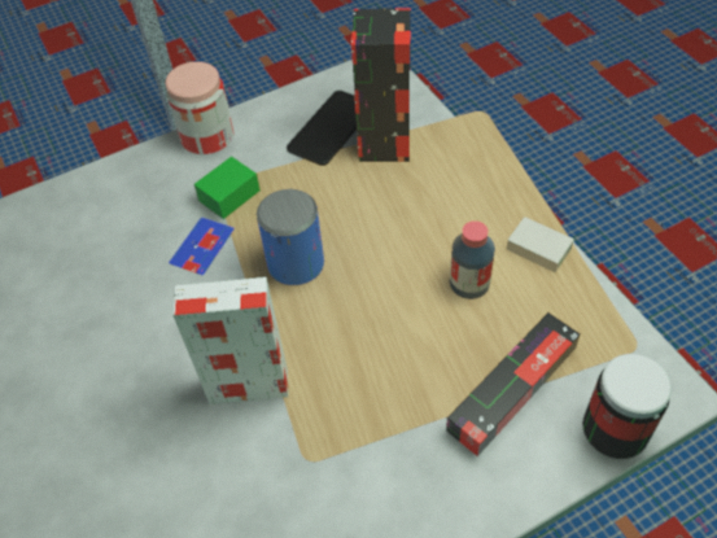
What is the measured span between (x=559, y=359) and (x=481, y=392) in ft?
0.34

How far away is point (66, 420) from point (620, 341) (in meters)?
0.66

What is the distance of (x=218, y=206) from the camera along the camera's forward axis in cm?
108.7

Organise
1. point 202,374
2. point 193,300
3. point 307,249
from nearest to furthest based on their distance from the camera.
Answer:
point 193,300 < point 202,374 < point 307,249

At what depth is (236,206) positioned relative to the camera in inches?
43.75

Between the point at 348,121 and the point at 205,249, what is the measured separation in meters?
0.30

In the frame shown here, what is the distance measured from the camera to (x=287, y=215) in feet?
3.15

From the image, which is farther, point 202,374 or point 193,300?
point 202,374

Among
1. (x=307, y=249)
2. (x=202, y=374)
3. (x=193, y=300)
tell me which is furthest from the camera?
(x=307, y=249)

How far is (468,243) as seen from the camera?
938mm

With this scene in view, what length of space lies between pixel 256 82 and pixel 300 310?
72.73 inches

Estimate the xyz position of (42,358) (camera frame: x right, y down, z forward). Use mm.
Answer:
(-386, 109, 987)

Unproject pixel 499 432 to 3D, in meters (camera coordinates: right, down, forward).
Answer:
(0.157, 0.181, 0.899)

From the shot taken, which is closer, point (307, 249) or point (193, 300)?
point (193, 300)

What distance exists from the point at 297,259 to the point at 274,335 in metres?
0.17

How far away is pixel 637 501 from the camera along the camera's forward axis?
1800mm

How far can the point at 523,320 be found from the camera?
986 mm

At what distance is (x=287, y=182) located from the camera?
1.14 metres

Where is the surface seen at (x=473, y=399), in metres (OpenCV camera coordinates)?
(0.126, 0.143, 0.888)

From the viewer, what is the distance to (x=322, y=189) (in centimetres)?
113.0

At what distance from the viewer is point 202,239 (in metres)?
1.09

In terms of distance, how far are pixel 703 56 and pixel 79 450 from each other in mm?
2468
